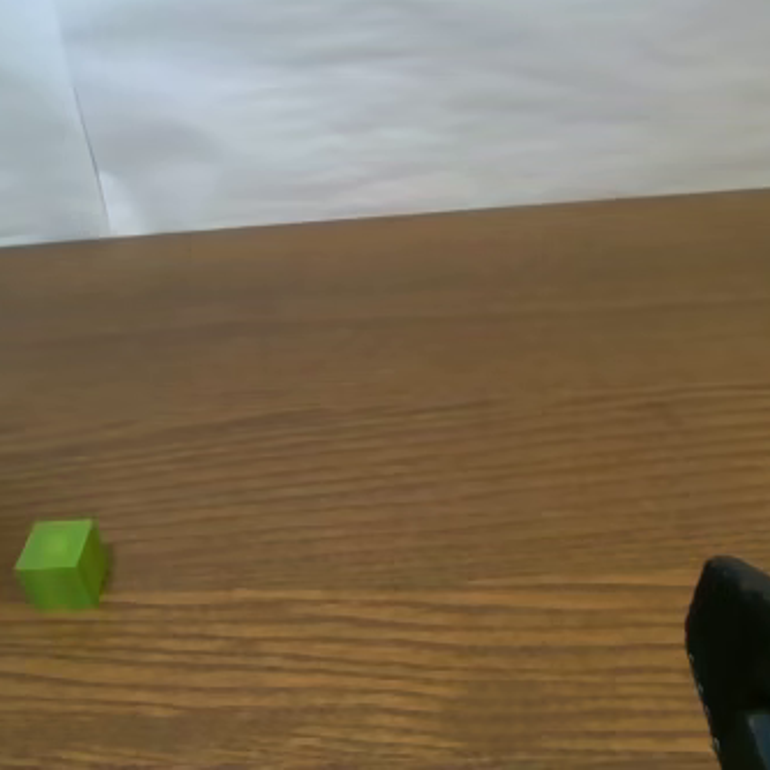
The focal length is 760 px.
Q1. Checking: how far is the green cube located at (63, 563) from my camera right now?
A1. about 30.4 cm

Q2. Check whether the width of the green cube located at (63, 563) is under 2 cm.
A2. no

